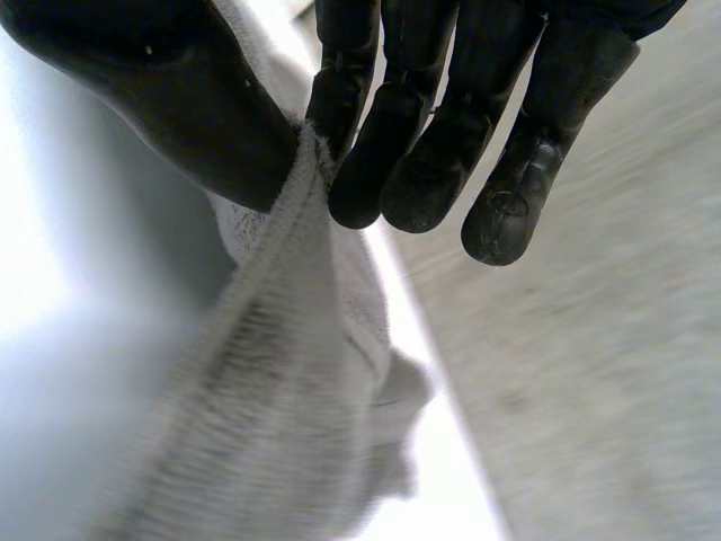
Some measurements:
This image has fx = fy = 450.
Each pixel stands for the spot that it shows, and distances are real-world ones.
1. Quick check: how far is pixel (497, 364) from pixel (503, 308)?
6.9 cm
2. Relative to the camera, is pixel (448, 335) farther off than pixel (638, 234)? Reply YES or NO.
YES
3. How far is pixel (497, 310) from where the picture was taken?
55.4 cm
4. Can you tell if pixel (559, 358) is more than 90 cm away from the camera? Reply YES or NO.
NO
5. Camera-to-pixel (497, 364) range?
54.3 cm
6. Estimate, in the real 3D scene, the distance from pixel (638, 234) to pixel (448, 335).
24.7 cm
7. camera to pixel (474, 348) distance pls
56.1 cm
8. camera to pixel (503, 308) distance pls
55.1 cm
